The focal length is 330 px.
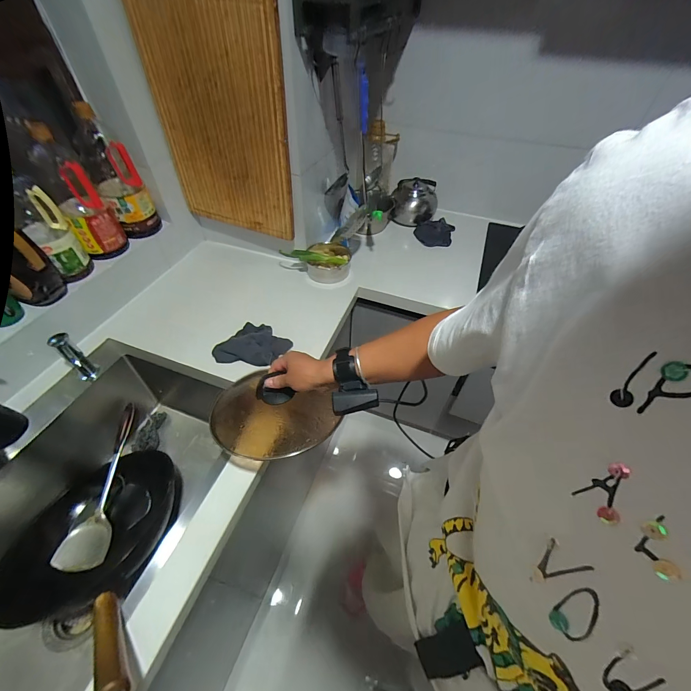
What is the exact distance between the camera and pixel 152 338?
2.931ft

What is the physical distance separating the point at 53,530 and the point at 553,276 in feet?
3.109

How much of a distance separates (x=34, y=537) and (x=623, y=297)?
96.8cm

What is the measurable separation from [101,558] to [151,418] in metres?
0.302

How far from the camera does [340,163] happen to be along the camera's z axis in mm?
979

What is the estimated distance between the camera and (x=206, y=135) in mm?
778

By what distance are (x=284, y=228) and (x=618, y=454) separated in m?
0.899

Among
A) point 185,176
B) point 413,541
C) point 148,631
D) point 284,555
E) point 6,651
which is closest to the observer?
point 413,541

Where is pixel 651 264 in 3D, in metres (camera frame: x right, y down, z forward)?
(0.126, -0.033, 0.135)

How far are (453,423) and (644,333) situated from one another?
107.8 centimetres

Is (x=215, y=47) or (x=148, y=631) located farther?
(x=215, y=47)

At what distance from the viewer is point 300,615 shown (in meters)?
1.151

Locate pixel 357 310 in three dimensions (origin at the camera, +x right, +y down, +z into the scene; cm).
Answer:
(4.1, -12.1, 112.1)

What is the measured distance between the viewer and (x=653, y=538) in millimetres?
145

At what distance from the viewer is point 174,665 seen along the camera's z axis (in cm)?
96.2

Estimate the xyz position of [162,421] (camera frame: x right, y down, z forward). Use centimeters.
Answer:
(-48.8, 20.3, 87.0)

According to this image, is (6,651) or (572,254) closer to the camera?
(572,254)

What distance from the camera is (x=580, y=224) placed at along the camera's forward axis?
0.156 meters

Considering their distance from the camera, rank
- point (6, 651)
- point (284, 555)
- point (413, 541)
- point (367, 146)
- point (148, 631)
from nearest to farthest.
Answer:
point (413, 541), point (148, 631), point (6, 651), point (367, 146), point (284, 555)

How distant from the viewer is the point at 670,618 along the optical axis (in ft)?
0.464

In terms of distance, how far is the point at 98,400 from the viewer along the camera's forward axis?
797mm

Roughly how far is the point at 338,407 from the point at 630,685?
37.3cm
